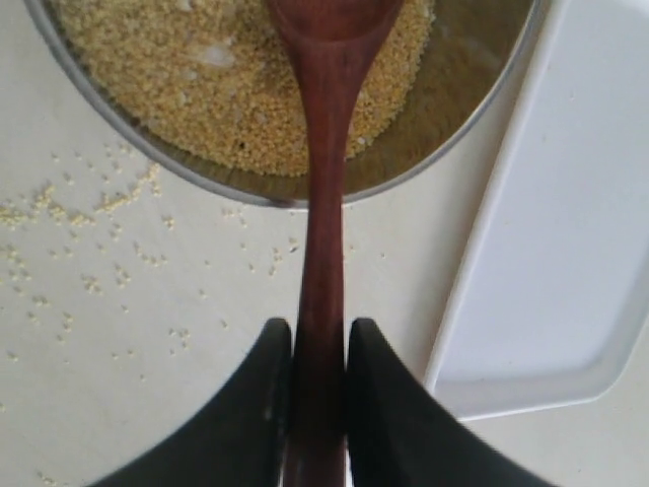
What's the camera depth reading for point (183,283)? No need to be exact. Answer in a sentence.
Answer: The depth is 20 centimetres.
How much further away from here is point (256,305) than point (496,86)? No need to be exact. Answer in a sentence.
Answer: That's about 7 centimetres.
What is the depth value of point (552,371)? No need to be exact. Tell me briefly.
Answer: Maybe 35 centimetres.
Under 30 centimetres from the camera, point (645,337)? Reply YES or NO.
Answer: NO.
